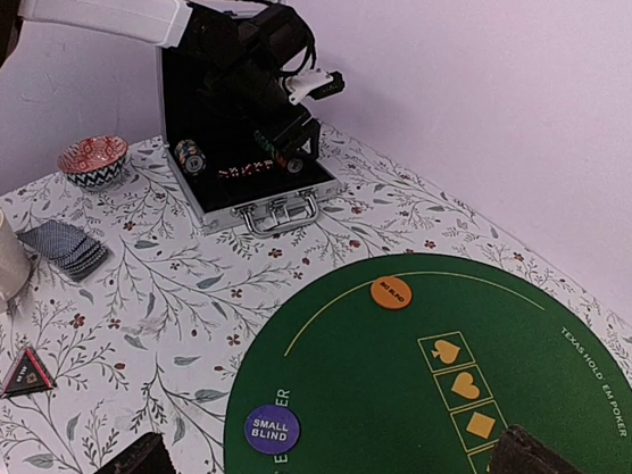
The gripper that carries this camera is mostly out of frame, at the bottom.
The estimated depth of the purple button at (x=273, y=425) from the camera is 310 millimetres.
With the gripper as reference, the purple button at (x=273, y=425) sits to the left.
Measured left/right from the fingertips, the orange BIG BLIND button at (x=391, y=293) sits 75 millimetres to the right.
The lateral shift required before the jaws line up with the black triangular marker at (x=27, y=376) is 298 millimetres to the left.
